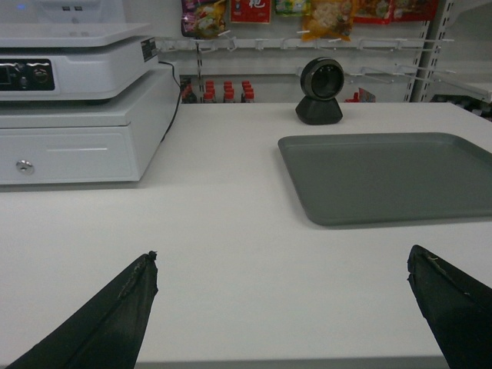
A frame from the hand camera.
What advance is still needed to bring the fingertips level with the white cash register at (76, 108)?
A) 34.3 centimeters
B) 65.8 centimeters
A)
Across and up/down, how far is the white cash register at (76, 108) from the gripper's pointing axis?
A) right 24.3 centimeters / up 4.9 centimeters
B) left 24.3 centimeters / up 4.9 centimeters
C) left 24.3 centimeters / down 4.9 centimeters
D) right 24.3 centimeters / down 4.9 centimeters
C)
